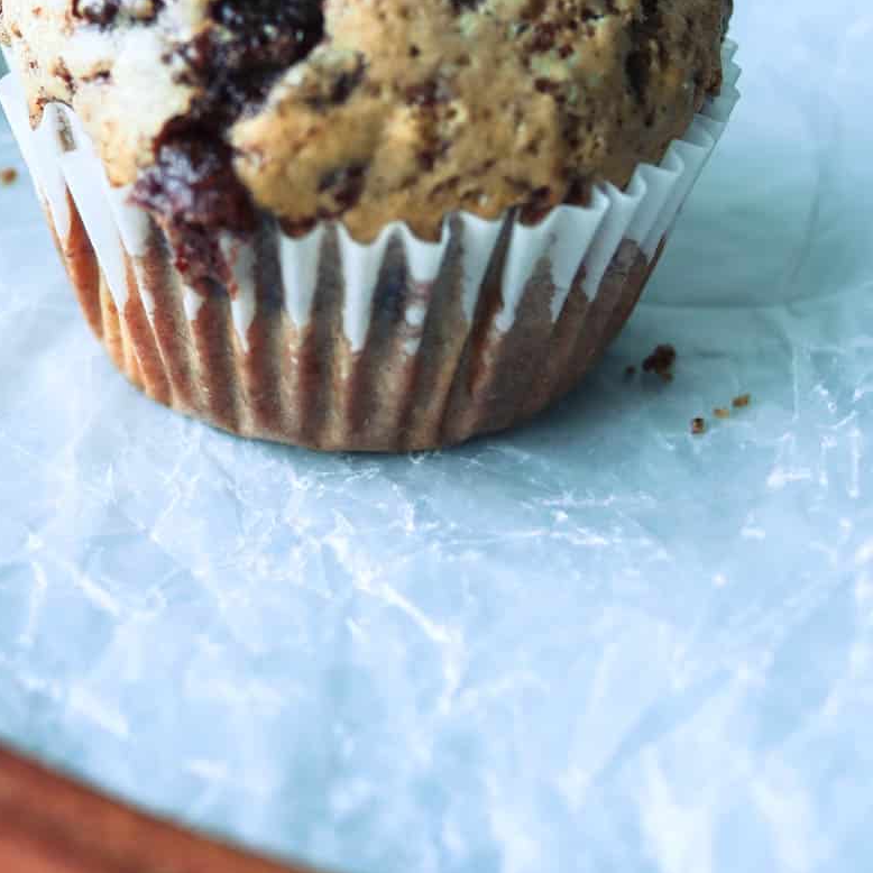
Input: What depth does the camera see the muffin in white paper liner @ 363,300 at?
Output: Around 10.7 in.
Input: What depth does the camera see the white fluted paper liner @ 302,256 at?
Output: Around 10.5 in.
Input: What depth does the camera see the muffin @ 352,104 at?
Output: Around 10.4 in.
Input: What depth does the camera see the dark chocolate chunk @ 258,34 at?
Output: Around 10.5 in.
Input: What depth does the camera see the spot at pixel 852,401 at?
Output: Around 11.6 in.
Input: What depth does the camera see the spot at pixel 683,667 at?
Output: Around 10.4 in.
